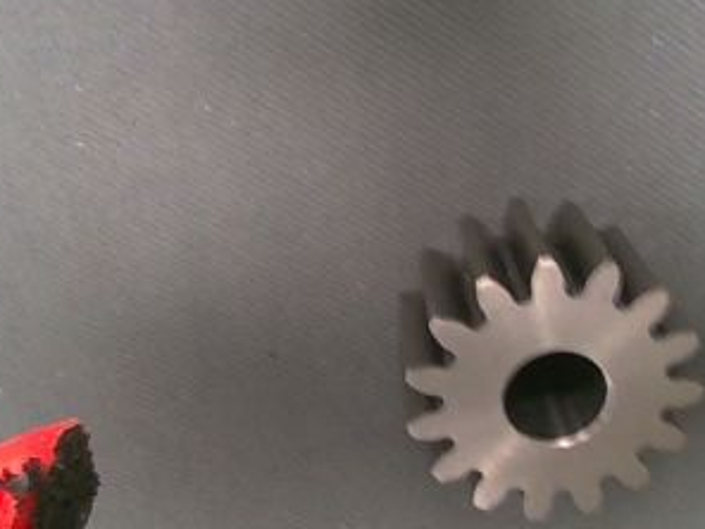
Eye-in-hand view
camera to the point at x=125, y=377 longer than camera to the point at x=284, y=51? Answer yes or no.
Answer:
yes
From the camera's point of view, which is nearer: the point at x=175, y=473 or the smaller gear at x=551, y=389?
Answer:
the smaller gear at x=551, y=389
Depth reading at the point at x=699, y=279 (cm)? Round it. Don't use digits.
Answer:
fifteen centimetres
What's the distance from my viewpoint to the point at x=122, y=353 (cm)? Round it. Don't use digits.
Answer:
fifteen centimetres
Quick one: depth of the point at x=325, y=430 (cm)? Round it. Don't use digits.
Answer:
sixteen centimetres
